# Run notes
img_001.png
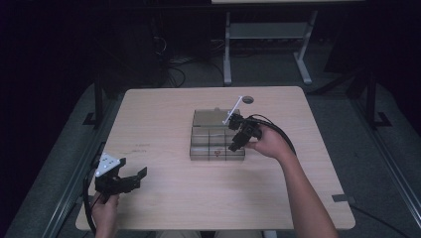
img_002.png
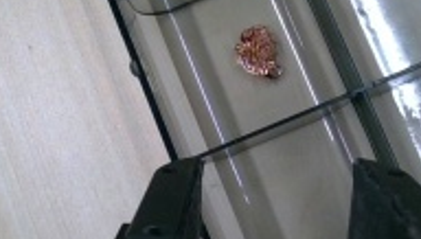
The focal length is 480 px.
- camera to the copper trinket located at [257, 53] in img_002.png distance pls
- ~7.0 inches
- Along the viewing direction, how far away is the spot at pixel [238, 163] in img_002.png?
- ~6.9 inches
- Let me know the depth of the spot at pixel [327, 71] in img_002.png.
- ~6.9 inches
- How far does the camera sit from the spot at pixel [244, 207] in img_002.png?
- ~6.9 inches
